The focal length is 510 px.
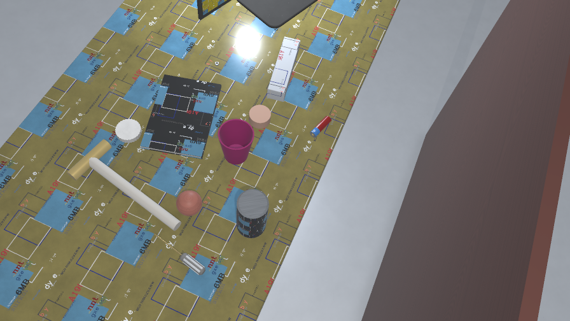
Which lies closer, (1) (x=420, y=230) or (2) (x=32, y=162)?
(2) (x=32, y=162)

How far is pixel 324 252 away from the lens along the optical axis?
180.7 centimetres

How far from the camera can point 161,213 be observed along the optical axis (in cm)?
111.8

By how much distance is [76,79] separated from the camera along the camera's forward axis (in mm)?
1296

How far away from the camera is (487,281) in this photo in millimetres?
702

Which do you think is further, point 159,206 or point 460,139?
point 460,139

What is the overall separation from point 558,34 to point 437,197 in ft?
1.781

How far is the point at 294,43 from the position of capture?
1365 mm

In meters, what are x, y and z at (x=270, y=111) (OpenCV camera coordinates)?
(-0.037, -0.122, 1.270)

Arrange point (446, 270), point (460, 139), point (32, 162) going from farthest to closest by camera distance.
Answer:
point (460, 139)
point (32, 162)
point (446, 270)

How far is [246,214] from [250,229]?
0.067 metres

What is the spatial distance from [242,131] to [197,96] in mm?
176

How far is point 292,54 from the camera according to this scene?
1346 mm

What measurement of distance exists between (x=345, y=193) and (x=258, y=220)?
0.919m

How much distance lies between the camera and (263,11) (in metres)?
1.448

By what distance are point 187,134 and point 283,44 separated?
0.359 m

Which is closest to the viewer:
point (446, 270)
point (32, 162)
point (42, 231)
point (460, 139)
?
point (446, 270)

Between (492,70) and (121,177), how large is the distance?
935mm

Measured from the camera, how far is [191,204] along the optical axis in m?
1.106

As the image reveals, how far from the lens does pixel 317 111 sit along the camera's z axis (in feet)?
4.311

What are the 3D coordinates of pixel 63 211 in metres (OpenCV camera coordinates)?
(-0.487, 0.113, 1.127)

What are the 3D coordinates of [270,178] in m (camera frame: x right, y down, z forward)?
(-0.034, 0.043, 1.210)

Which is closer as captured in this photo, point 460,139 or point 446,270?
point 446,270
